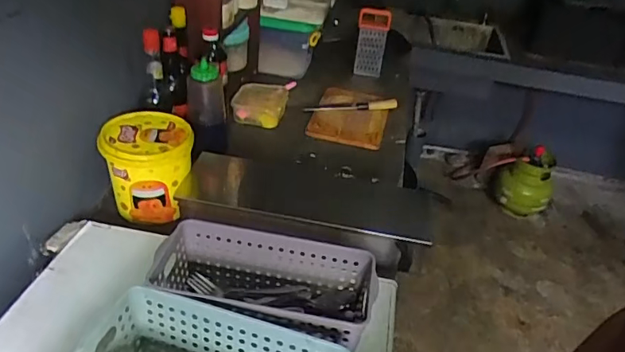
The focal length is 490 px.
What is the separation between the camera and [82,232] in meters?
0.858

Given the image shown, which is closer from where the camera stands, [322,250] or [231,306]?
[231,306]

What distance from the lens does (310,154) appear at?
120.3 centimetres

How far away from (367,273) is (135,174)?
0.470 m

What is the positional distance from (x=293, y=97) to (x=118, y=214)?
68.7cm

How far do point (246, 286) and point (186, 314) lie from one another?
146 mm

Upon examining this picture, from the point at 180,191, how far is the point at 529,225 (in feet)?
6.804

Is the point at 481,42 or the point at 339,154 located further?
the point at 481,42

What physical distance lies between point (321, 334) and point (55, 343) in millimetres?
388

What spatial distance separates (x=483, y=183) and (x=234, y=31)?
174.3 cm

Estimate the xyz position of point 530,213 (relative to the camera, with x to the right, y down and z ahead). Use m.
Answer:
(1.155, 0.196, 2.587)

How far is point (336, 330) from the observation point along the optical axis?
1.910ft

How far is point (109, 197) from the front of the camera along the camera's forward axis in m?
1.006

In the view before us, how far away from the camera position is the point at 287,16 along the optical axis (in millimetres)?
1608

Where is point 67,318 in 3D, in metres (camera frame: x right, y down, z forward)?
(-0.363, 0.210, 0.724)

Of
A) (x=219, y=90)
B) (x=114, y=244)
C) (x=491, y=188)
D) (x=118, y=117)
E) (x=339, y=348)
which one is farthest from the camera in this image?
(x=491, y=188)

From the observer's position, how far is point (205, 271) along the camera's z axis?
2.388 feet

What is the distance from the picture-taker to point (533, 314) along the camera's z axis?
2.051 meters

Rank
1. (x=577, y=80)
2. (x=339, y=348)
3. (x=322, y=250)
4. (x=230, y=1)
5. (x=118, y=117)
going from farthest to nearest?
(x=577, y=80) → (x=230, y=1) → (x=118, y=117) → (x=322, y=250) → (x=339, y=348)

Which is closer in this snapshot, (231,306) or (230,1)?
(231,306)

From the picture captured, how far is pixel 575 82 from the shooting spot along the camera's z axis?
2383 millimetres

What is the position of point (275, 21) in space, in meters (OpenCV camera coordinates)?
(-0.124, -0.516, 1.638)

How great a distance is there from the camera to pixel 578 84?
238.5cm
